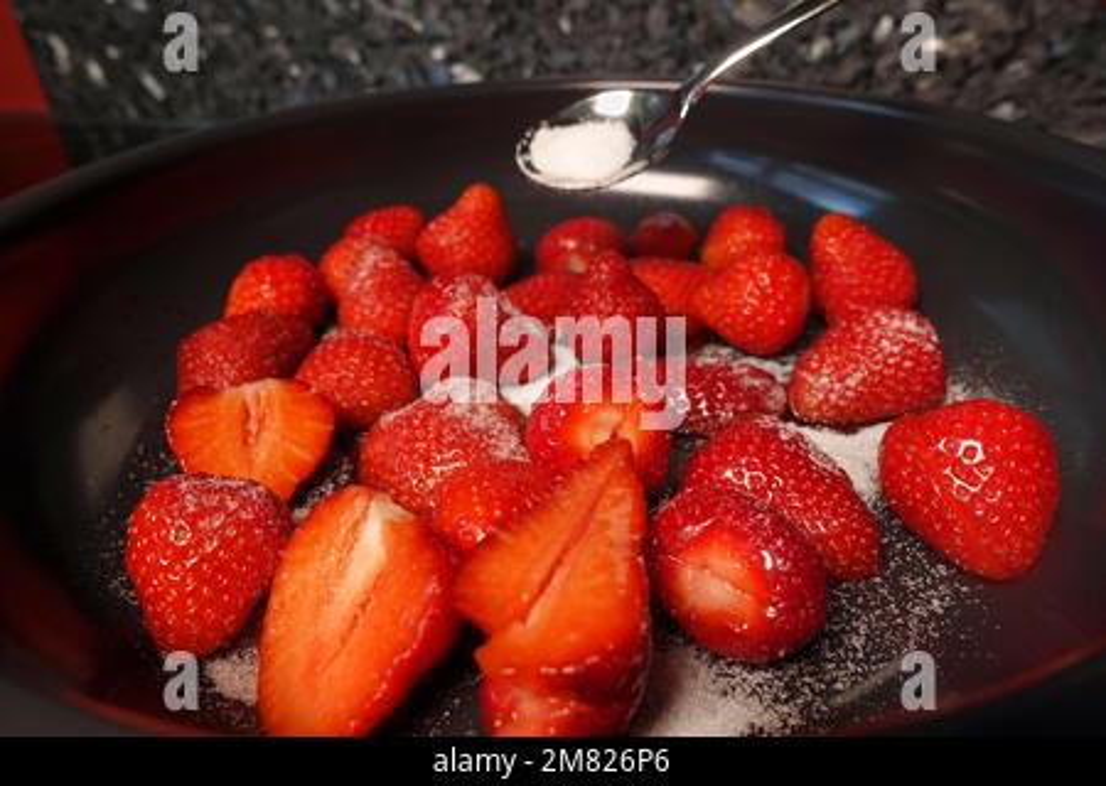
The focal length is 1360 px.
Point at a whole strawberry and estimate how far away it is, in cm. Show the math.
Position in the image: (792, 490)
Opposite edges: (716, 435), (878, 553)
Size in pixels = √((878 - 716)² + (553 - 435)²) = 200 px
Real size ≈ 3.6 cm
Depth = focal length · real size / size in pixels = 1360 · 3.6 / 200 = 24.5 cm
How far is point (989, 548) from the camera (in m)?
0.239
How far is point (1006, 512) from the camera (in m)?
0.238
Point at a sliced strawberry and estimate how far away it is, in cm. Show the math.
Position in the image: (568, 588)
Opposite edges: (532, 725), (610, 443)
Size in pixels = √((610 - 532)² + (725 - 443)²) = 293 px
Real size ≈ 4.5 cm
Depth = focal length · real size / size in pixels = 1360 · 4.5 / 293 = 20.9 cm
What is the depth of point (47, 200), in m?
0.307
